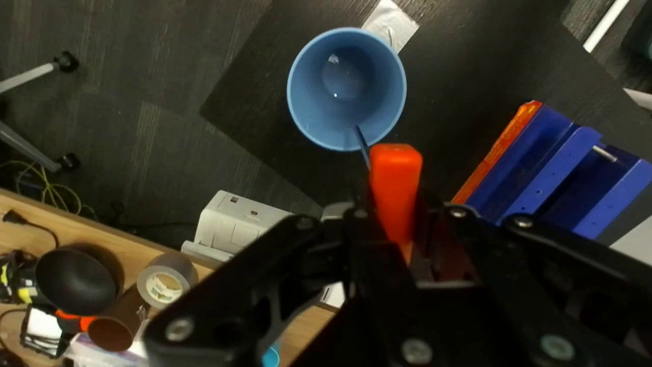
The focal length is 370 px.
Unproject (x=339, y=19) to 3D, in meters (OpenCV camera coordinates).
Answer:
(0.010, -0.166, 0.385)

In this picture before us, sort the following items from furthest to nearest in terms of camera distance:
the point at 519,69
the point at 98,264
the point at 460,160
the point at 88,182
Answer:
the point at 88,182, the point at 98,264, the point at 460,160, the point at 519,69

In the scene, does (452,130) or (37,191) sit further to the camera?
(37,191)

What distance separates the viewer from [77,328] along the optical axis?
87.9 cm

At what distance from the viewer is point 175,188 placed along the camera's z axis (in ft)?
5.035

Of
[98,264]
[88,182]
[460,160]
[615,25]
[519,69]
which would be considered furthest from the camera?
[88,182]

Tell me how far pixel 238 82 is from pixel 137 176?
4.281 feet

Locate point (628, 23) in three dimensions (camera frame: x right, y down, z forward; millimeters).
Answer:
(959, -499, 1194)

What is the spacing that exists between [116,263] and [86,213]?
959 mm

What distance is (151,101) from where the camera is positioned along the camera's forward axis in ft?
4.581

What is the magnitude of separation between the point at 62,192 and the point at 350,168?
5.262 feet

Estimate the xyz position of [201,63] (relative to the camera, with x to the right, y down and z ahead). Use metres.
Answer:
(-0.456, -0.414, 1.331)

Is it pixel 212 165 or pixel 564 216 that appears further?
pixel 212 165

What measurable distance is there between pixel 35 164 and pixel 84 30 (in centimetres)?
60.4

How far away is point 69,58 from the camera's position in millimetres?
1314

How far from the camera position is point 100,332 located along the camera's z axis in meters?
0.768

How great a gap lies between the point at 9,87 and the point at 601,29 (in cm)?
196.0

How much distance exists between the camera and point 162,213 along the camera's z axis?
1586mm

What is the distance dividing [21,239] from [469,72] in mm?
966

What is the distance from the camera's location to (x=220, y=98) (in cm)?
42.3

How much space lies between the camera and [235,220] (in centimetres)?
138.8

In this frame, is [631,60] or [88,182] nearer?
[631,60]

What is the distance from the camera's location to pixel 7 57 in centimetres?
136.8
